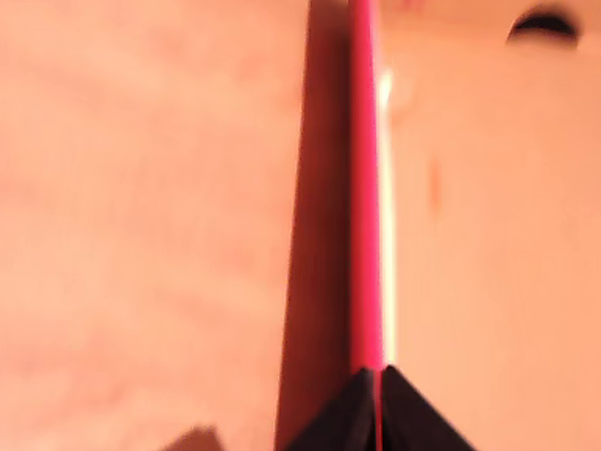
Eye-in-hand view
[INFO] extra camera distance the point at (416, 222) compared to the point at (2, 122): 47 mm.
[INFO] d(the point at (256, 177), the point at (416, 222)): 66 mm.
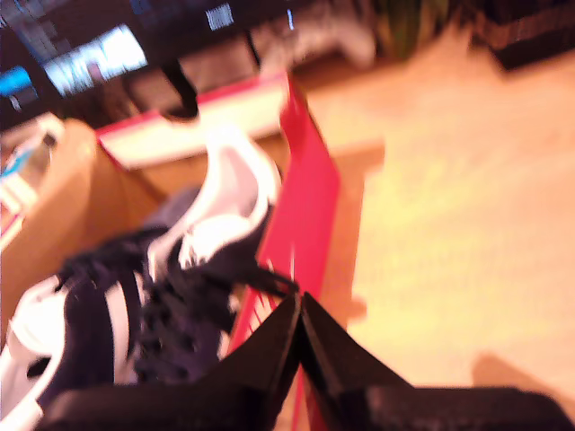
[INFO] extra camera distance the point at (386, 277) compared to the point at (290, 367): 178 mm.
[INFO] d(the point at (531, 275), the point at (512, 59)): 219 mm.
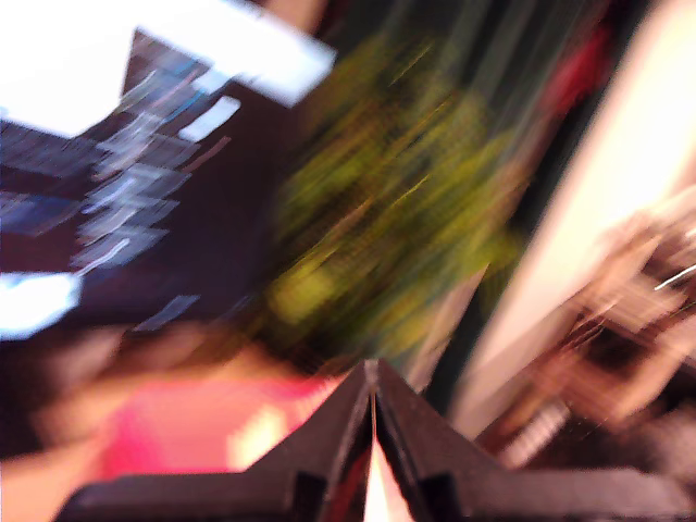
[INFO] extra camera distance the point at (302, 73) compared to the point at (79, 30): 134 mm.
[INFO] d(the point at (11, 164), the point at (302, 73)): 256 mm.
